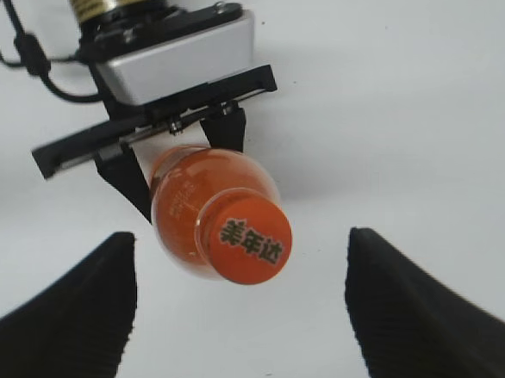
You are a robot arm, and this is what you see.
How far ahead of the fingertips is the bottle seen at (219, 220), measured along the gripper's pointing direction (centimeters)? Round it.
About 2cm, forward only.
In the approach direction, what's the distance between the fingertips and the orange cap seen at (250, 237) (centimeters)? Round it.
About 2cm.
